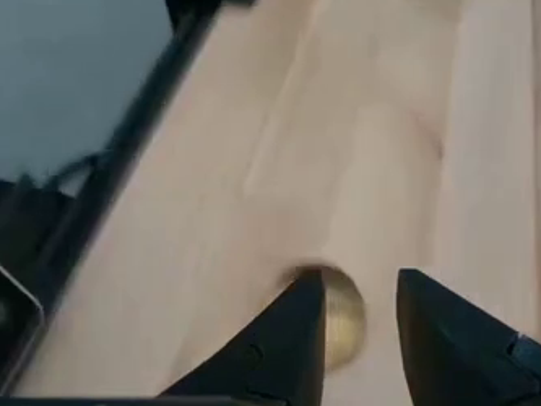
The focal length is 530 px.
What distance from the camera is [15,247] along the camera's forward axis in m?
0.200

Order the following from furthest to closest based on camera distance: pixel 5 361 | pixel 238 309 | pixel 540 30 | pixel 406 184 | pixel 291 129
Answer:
pixel 540 30 > pixel 291 129 > pixel 406 184 > pixel 238 309 > pixel 5 361

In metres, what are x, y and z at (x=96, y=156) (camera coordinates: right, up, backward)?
(-0.085, 0.023, -0.271)

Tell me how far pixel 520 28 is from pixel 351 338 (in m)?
0.233

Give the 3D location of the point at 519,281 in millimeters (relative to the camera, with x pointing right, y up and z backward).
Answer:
(107, -34, -218)

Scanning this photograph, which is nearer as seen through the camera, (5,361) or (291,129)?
(5,361)

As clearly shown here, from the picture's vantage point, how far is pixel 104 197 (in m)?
0.257

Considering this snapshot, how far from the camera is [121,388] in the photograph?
0.673 ft

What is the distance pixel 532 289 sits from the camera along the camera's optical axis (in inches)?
8.47

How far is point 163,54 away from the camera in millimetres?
316

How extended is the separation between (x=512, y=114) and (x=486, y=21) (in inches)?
3.18

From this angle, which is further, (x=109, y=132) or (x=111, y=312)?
(x=109, y=132)

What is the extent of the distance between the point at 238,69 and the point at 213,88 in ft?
0.066

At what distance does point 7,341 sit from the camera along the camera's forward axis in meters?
0.195

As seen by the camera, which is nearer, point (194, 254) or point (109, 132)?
point (194, 254)

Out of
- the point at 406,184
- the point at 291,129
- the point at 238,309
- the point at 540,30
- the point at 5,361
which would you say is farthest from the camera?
the point at 540,30

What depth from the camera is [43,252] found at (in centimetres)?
23.4

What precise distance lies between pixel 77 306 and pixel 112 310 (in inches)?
0.61

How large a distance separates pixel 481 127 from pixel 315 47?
0.109 meters

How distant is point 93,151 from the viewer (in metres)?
0.273

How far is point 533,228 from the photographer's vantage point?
0.232 meters

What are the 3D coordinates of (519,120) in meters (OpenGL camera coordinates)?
(0.133, 0.044, -0.270)
